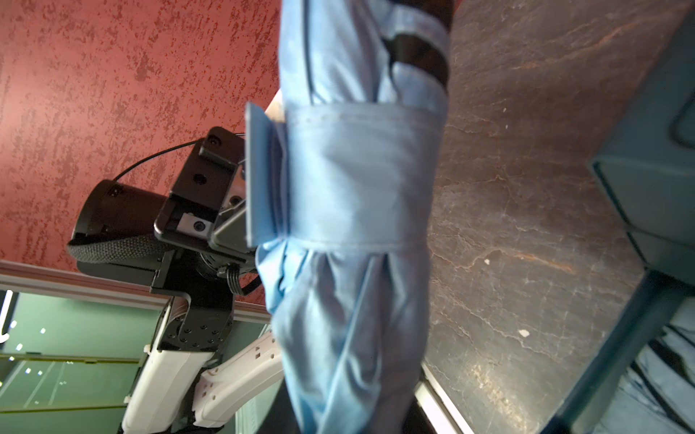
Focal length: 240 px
Tell me the distance from the viewpoint to the surface at (555,103).
306 millimeters
Tell me how far into the scene the surface at (481,194) sits, measured from the camera.
343 millimeters
Measure how much further back the surface at (232,79) is relative to the surface at (388,362).
400 millimeters
